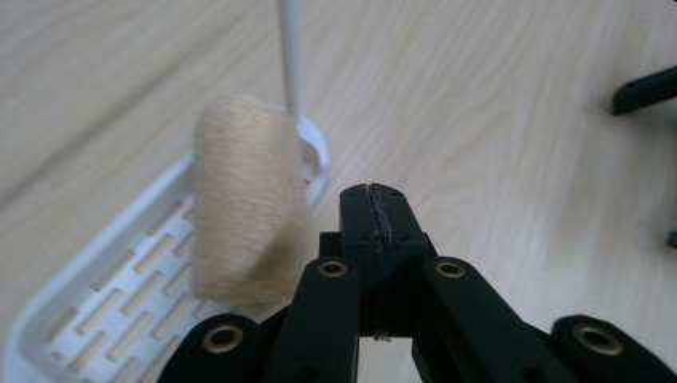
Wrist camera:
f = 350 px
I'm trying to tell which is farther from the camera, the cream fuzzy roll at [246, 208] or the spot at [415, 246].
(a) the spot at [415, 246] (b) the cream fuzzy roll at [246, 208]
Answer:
(b) the cream fuzzy roll at [246, 208]
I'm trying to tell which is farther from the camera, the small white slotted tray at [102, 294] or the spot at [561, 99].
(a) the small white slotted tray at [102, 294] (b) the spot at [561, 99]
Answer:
(b) the spot at [561, 99]
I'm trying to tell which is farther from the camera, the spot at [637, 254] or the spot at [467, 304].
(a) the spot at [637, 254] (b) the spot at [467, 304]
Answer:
(a) the spot at [637, 254]
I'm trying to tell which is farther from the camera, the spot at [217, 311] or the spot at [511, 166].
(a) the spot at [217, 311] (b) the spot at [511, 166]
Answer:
(b) the spot at [511, 166]
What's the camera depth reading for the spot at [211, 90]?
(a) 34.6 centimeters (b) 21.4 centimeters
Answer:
(b) 21.4 centimeters
